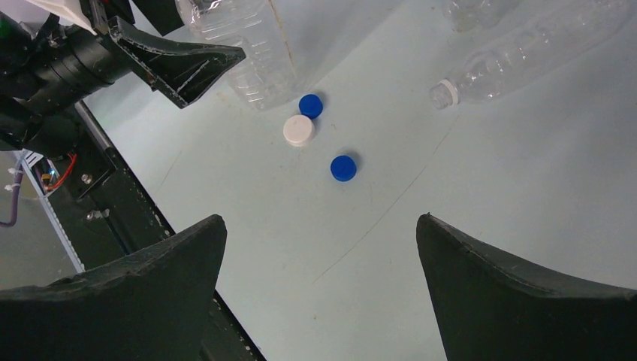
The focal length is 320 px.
Sliding the plain bottle near (556,37) straight sideways in the image until it meets the white cap near (299,129), which direction would it travel: right or left? -> Left.
Is the list [the plain bottle near (556,37), the blue cap near (343,165)] already sorted by image x from smallest to largest, with x growing rightward? -> No.
